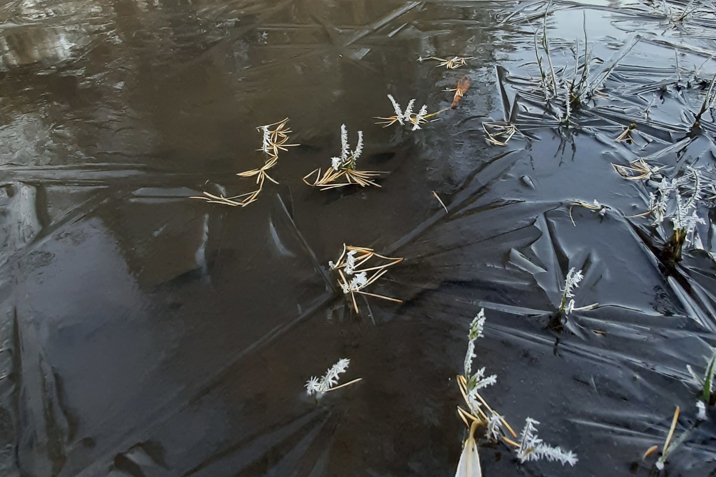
measured depth of the grass tuft in ice @ 495,418	17.2 centimeters
